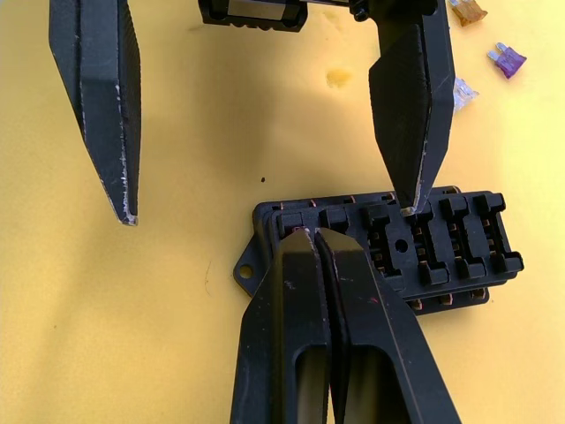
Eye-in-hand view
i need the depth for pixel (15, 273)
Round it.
It's 11 centimeters away.

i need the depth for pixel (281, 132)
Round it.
It's 15 centimeters away.

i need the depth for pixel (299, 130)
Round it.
It's 15 centimeters away.

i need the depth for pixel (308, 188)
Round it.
It's 15 centimeters away.

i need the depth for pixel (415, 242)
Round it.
It's 13 centimeters away.

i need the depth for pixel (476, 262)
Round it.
It's 13 centimeters away.

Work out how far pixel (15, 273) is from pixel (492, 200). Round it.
My estimate is 17 centimeters.

